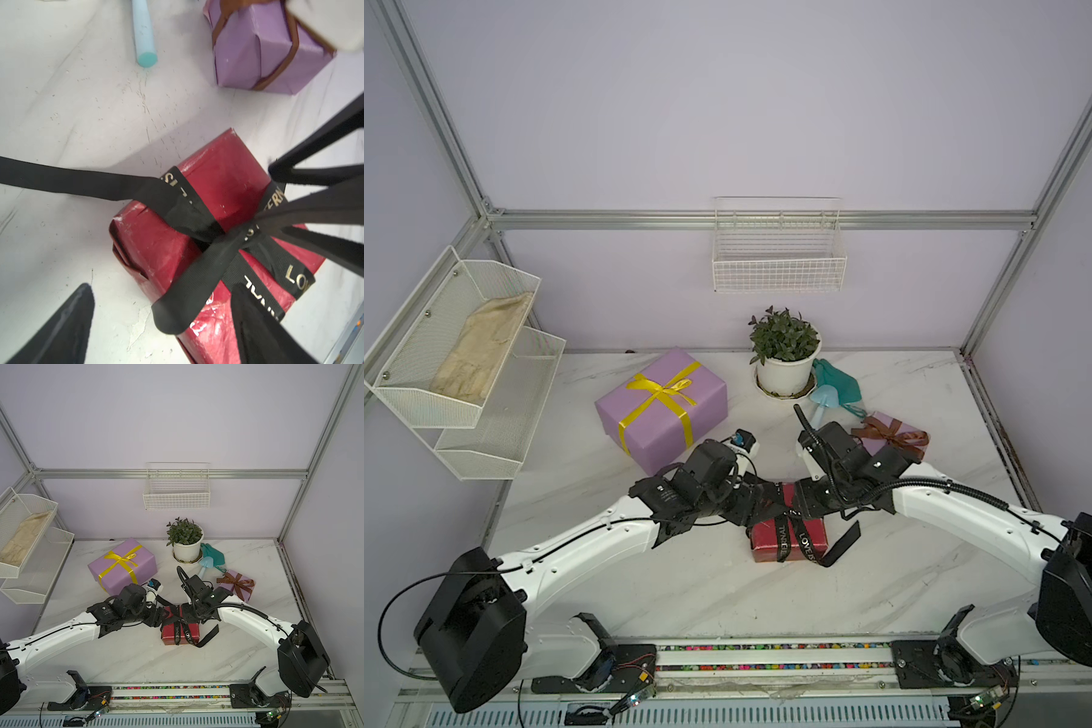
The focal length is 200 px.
The gap from the gripper tips to the small lilac box at pixel (257, 56) is around 266 mm.
